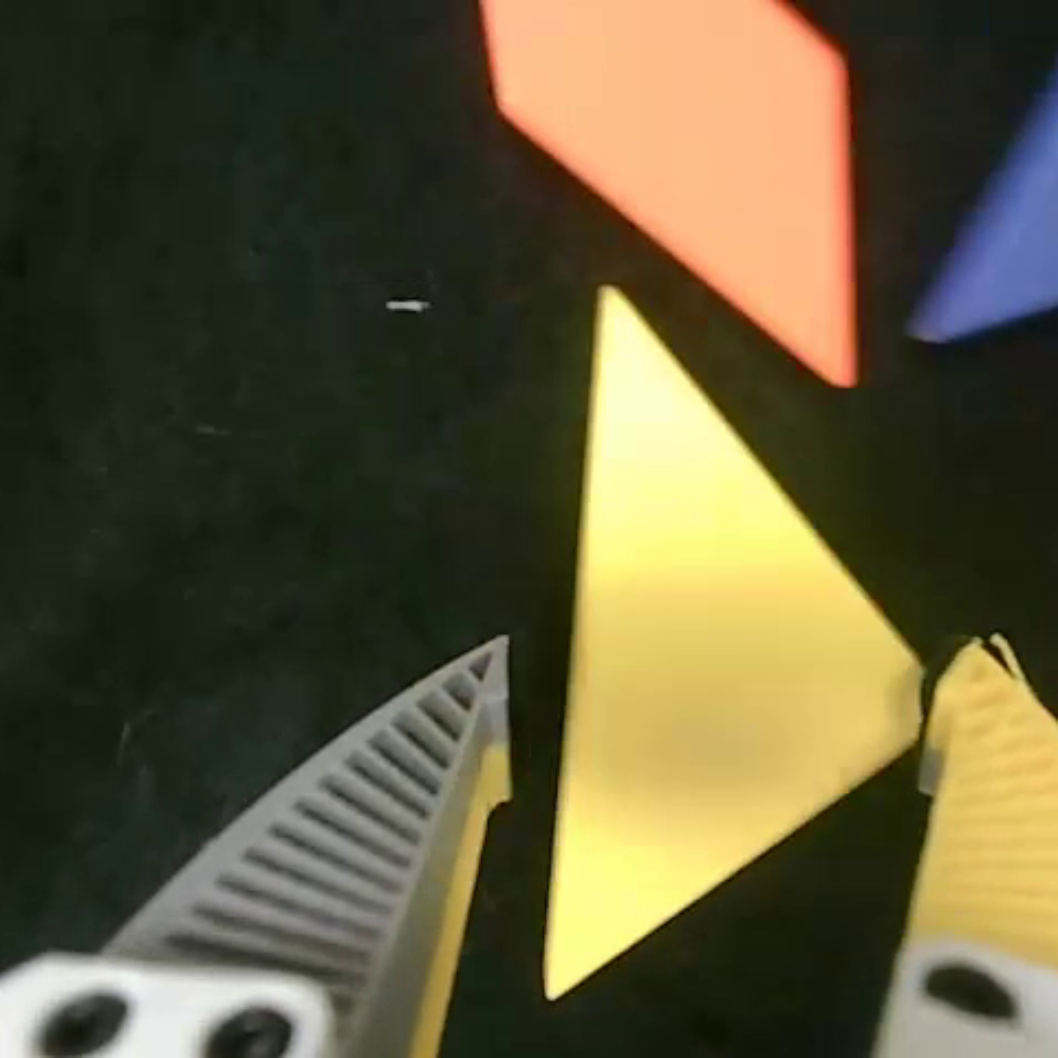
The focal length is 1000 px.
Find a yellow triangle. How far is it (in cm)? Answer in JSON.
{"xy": [741, 688], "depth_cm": 12.6}
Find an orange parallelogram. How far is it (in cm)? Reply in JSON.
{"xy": [697, 111], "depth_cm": 10.8}
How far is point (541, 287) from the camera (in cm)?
11.4
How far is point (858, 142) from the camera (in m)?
0.111
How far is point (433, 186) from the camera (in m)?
0.111
